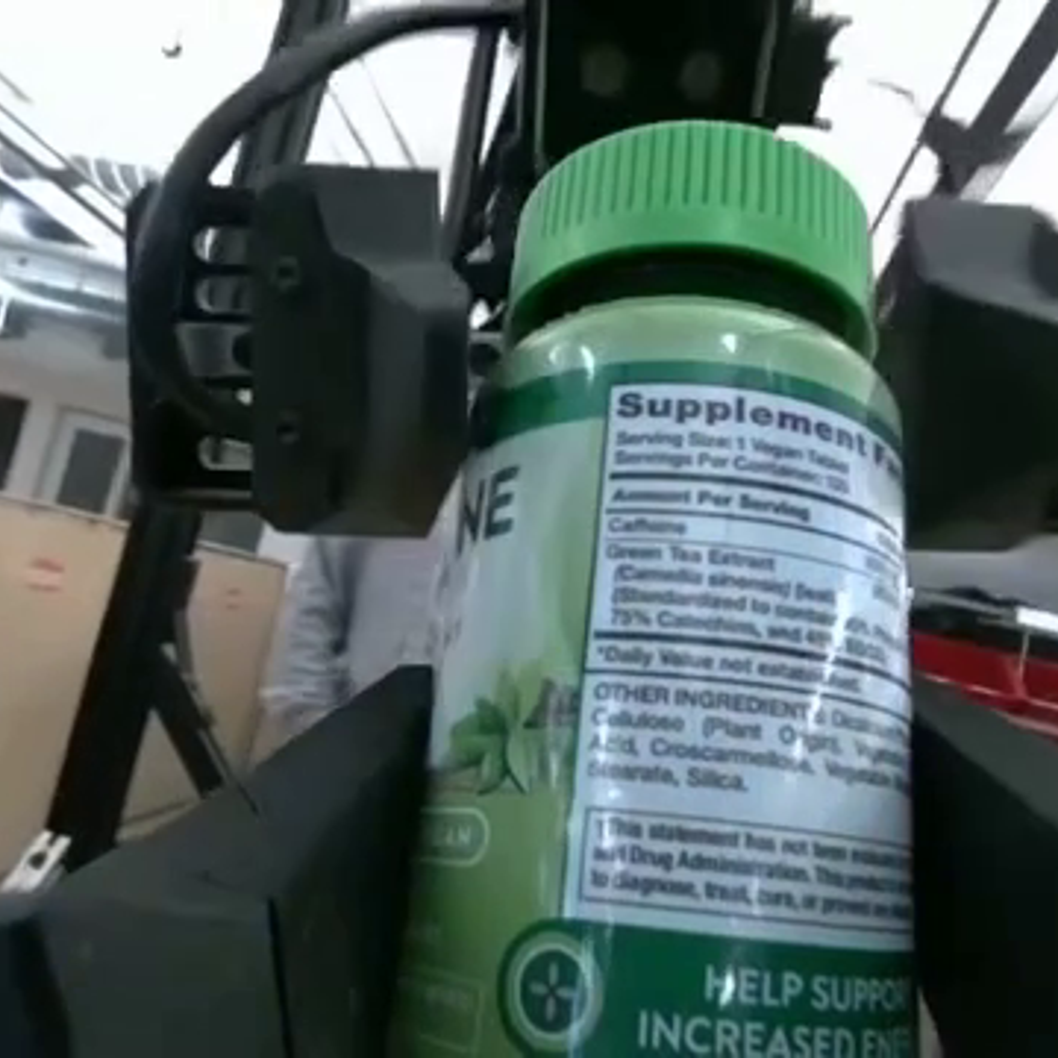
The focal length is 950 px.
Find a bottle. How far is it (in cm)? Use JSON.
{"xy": [659, 912], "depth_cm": 6.8}
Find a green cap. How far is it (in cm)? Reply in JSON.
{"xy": [677, 186], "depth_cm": 9.4}
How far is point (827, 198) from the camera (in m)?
0.097
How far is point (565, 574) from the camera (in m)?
0.079
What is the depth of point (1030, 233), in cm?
16.3
